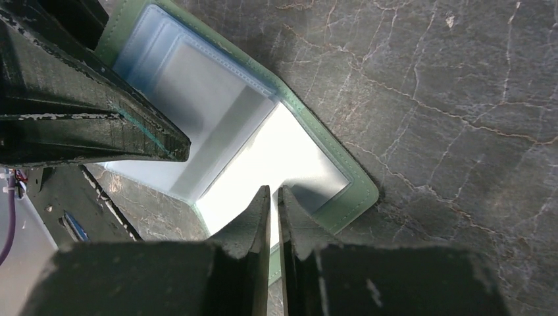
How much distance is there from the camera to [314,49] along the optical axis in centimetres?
14.3

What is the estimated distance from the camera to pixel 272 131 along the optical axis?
15.7cm

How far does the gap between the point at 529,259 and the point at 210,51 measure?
0.150m

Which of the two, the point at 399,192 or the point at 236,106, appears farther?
the point at 236,106

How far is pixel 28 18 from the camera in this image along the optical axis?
0.096m

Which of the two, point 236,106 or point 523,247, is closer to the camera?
point 523,247

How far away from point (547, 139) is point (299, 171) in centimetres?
9.9

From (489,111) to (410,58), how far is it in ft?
0.119

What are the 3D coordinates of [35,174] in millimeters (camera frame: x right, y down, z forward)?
(-301, 20, 350)

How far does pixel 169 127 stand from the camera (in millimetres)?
132

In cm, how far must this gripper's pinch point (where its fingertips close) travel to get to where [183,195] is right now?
6.7

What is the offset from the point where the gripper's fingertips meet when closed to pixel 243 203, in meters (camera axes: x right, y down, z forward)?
(-0.019, 0.010, 0.022)

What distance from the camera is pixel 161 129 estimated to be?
130mm

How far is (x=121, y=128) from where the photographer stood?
0.417ft

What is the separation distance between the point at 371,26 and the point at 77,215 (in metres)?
0.336

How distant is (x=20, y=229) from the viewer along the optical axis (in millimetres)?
399

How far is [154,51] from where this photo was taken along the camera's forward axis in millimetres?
123

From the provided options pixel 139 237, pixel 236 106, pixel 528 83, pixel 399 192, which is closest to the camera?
pixel 528 83

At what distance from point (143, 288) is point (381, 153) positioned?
117mm

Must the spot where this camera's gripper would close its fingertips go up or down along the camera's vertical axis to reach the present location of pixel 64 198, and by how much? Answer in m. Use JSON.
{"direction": "down", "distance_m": 0.028}

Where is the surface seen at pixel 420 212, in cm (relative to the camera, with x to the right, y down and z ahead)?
(6.1, 2.3, 12.2)

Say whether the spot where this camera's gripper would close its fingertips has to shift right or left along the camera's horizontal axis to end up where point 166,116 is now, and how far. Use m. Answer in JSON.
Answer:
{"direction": "left", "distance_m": 0.051}

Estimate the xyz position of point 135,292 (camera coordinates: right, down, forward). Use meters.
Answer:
(-0.015, 0.015, 0.031)

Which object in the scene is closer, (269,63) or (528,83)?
(528,83)

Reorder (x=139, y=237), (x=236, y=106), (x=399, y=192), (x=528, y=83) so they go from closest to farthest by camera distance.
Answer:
(x=528, y=83) < (x=399, y=192) < (x=236, y=106) < (x=139, y=237)

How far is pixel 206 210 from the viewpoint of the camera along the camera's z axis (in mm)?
190
